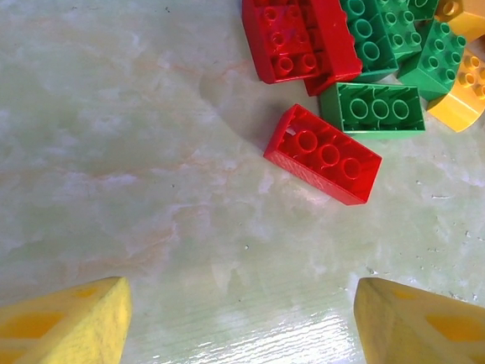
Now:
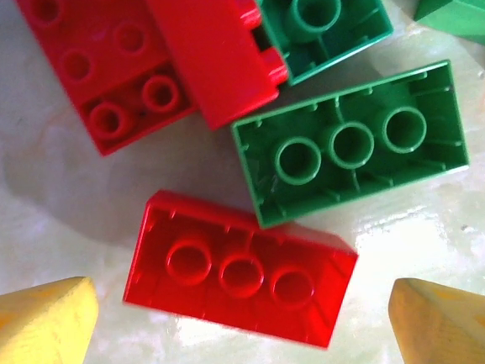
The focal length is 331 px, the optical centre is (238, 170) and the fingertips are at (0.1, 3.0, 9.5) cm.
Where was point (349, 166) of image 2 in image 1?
[378, 117]
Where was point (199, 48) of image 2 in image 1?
[336, 45]
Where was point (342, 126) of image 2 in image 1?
[378, 98]
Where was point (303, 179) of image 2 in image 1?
[360, 117]
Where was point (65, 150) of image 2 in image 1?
[235, 83]
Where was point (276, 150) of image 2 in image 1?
[350, 101]
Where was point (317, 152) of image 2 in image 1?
[366, 107]
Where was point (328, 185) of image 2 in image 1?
[368, 124]
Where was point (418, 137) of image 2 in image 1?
[405, 114]
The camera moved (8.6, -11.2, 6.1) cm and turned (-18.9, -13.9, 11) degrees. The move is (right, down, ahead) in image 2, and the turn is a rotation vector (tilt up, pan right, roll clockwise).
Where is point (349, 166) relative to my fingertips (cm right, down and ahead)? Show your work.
Match in image 1: (378, 117)
Lens distortion: small
Without the rotation = (378, 117) rotated by (18.9, 13.9, -11) degrees = (487, -71)
Shift in y = -71 − 166 = -237 px
Pixels from centre = -71 − 170 = -241 px
Depth = (focal length × move down − pixels from centre × move ahead) ÷ shift = (331 × (-11.2) − (-241) × 6.1) ÷ (-237) = (-3707.2 − (-1470.1)) ÷ (-237) = -2237.1 ÷ (-237) = 9.4 cm
Right of the camera = (x − centre x) × depth ÷ focal length = (349 − 238) × 9.4 ÷ 331 = 3.2 cm
Down from the camera = (y − centre y) × depth ÷ focal length = (166 − 170) × 9.4 ÷ 331 = -0.1 cm
Offset = (right, down, depth) − fingertips = (3.2, -0.1, 9.4) − (0.1, 3.0, 9.5) = (3.1, -3.1, -0.1) cm
Is that point where the fingertips would close? no
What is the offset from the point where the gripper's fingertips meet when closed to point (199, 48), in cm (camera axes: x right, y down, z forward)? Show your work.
Match in image 1: (336, 45)
Lens distortion: small
Without the rotation = (336, 45) rotated by (18.9, 13.9, -11) degrees = (420, -165)
Shift in x = 420 − 199 = 221 px
Pixels from centre = 420 − 238 = 182 px
Depth = (focal length × move right − pixels from centre × move ahead) ÷ shift = (331 × 8.6 − 182 × 6.1) ÷ 221 = (2846.6 − 1110.2) ÷ 221 = 1736.4 ÷ 221 = 7.9 cm
Right of the camera = (x − centre x) × depth ÷ focal length = (199 − 238) × 7.9 ÷ 331 = -0.9 cm
Down from the camera = (y − centre y) × depth ÷ focal length = (48 − 170) × 7.9 ÷ 331 = -2.9 cm
Offset = (right, down, depth) − fingertips = (-0.9, -2.9, 7.9) − (0.1, 3.0, 9.5) = (-1.0, -5.9, -1.6) cm
Is that point where the fingertips would close? no
